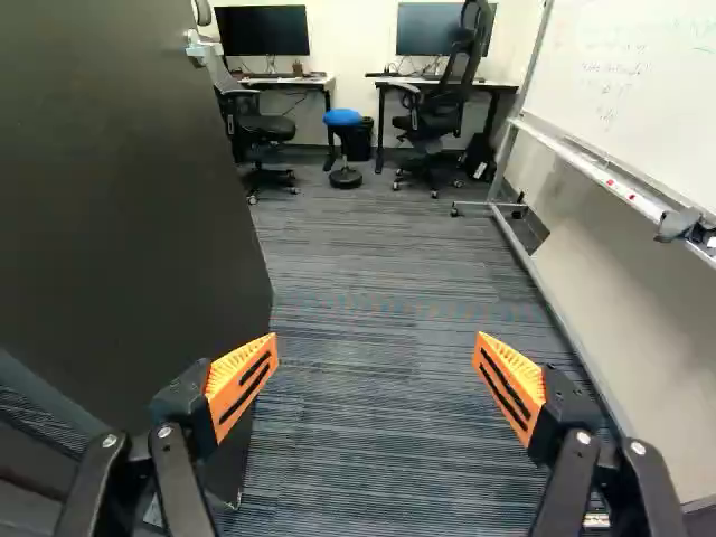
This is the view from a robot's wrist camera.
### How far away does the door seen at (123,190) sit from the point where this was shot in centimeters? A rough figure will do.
It's roughly 42 cm from the lens.

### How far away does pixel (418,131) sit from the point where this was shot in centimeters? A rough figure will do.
It's roughly 210 cm from the lens.

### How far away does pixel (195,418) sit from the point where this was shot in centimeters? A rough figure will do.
It's roughly 11 cm from the lens.

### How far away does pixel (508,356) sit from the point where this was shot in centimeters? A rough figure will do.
It's roughly 15 cm from the lens.

